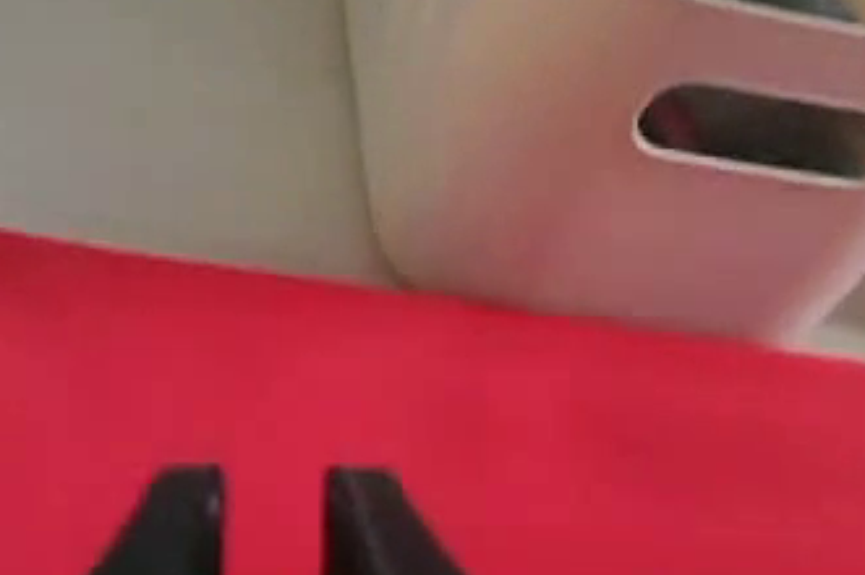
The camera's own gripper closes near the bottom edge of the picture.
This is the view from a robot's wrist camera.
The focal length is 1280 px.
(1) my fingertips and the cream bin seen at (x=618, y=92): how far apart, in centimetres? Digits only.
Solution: 23.4
